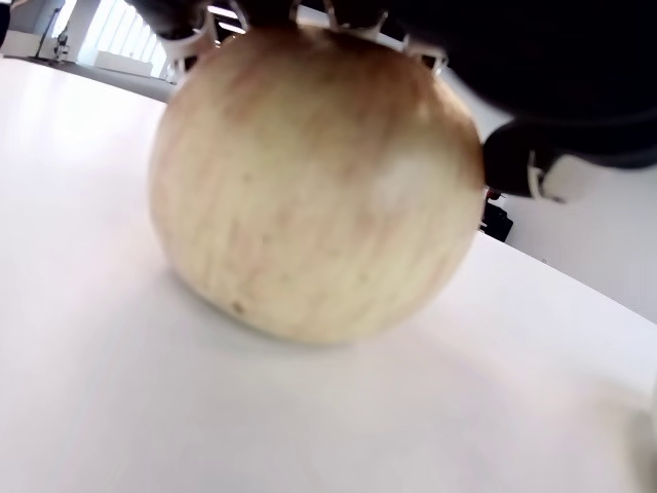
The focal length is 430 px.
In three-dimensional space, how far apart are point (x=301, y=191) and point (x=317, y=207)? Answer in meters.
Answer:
0.004 meters
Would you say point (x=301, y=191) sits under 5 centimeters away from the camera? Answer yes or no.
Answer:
No
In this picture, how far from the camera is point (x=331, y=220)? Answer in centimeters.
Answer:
6.9 centimeters
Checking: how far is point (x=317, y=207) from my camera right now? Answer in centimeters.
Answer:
6.8 centimeters
